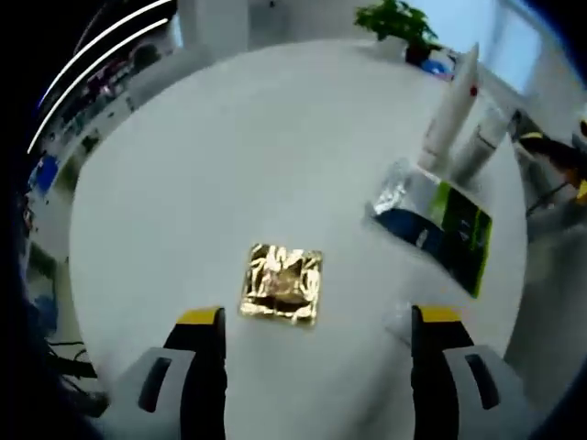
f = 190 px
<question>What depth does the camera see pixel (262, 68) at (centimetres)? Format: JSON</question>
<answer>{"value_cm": 42.6}</answer>
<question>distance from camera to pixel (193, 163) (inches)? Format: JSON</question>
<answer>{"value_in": 8.7}</answer>
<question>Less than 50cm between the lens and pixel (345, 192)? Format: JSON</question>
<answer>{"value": true}</answer>
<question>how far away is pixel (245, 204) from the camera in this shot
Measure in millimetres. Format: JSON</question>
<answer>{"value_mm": 188}</answer>
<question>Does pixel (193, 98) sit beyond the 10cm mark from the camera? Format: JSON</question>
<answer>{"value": true}</answer>
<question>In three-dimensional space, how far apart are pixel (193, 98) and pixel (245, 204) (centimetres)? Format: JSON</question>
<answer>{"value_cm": 41.5}</answer>
